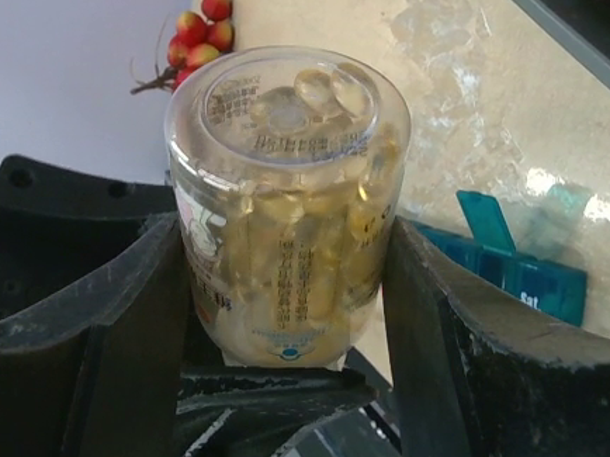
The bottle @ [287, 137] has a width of 4.4 cm.
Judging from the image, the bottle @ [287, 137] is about 7.4 cm long.
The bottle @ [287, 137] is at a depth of 10.5 cm.
